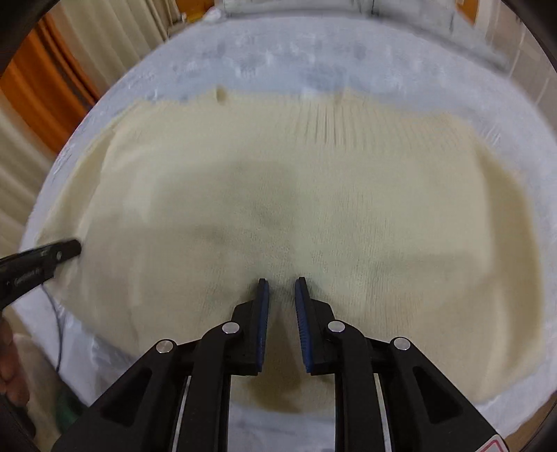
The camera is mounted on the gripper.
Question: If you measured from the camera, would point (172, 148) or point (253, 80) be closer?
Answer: point (172, 148)

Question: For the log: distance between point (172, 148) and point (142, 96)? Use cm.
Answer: 28.4

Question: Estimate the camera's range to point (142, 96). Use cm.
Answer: 29.6

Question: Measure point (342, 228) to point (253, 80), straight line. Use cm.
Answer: 25.4

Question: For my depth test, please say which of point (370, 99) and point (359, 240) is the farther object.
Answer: point (370, 99)

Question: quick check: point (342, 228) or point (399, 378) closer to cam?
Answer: point (399, 378)

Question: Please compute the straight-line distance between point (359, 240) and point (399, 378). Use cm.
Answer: 9.2

